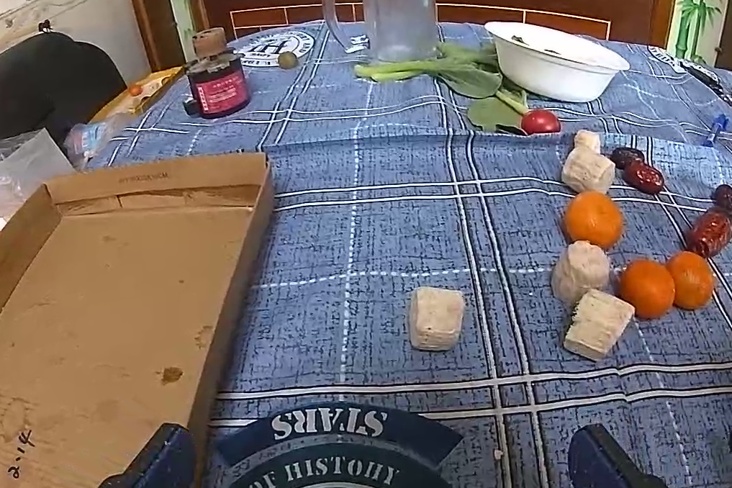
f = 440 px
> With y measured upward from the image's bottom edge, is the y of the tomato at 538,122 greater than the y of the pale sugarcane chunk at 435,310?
Yes.
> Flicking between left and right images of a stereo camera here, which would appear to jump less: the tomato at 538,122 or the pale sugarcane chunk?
The tomato.
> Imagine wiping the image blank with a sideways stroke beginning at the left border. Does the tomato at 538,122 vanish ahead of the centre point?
No.
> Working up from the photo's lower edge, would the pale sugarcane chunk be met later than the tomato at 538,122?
No.
